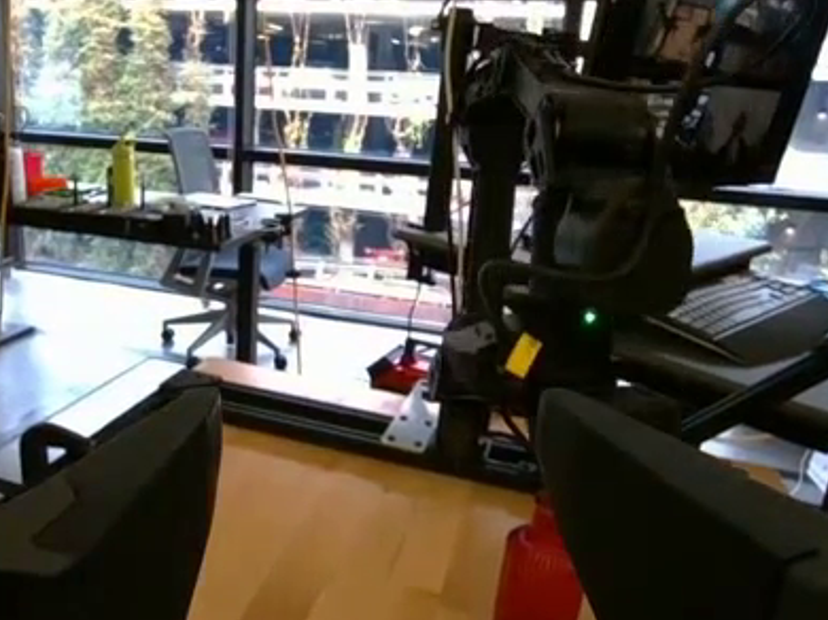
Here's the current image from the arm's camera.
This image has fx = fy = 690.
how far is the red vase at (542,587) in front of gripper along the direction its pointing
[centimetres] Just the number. 28.8
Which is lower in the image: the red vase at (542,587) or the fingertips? the red vase at (542,587)
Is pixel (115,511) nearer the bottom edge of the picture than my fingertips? yes
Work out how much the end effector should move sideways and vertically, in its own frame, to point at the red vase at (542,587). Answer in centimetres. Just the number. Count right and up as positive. [15.0, -30.3]
